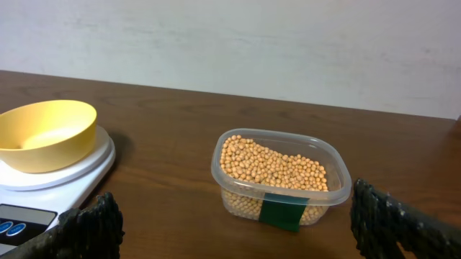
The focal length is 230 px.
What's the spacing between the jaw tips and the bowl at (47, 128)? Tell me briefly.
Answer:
About 0.356 metres from the bowl at (47, 128).
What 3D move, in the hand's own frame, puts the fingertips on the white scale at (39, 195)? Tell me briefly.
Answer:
Shift 0.221 metres left, 0.112 metres down and 0.139 metres forward.
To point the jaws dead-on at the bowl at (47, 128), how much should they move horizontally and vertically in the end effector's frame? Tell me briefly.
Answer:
You'd move 0.263 metres left and 0.068 metres down.
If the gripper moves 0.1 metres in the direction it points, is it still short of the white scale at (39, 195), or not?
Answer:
Yes.
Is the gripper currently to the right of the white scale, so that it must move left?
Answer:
Yes.
